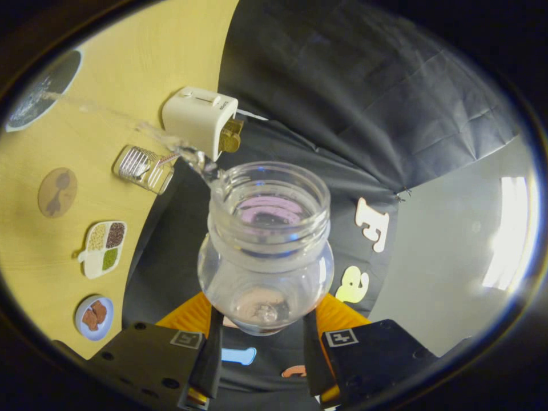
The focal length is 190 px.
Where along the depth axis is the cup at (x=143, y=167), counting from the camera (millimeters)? ~290 millimeters
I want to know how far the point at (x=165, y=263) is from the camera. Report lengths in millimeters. ~599 millimeters
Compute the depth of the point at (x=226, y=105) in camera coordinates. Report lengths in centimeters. ~37.0 centimeters
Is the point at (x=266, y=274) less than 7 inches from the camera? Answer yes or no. yes
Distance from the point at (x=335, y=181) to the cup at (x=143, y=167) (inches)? ~36.1 inches
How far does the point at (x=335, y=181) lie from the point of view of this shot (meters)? ~0.988 meters
